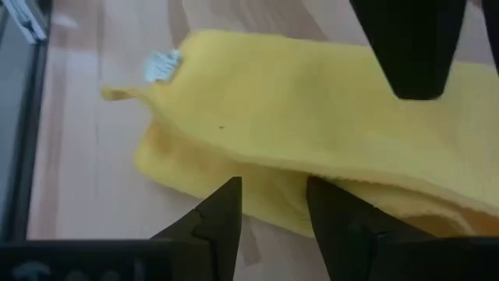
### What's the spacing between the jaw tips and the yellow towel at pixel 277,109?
49 mm

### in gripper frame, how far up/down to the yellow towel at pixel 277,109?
23 mm up

